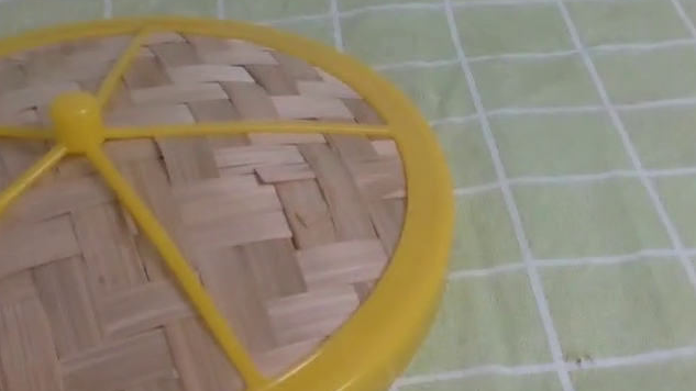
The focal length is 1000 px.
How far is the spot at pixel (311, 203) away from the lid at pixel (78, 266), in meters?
0.069 meters
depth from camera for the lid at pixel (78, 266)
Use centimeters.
27.0 centimeters
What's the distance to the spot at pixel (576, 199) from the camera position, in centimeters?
32.6 centimeters
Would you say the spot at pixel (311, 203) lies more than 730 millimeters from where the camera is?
No
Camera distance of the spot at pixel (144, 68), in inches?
13.6 inches
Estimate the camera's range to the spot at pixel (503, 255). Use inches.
12.1 inches
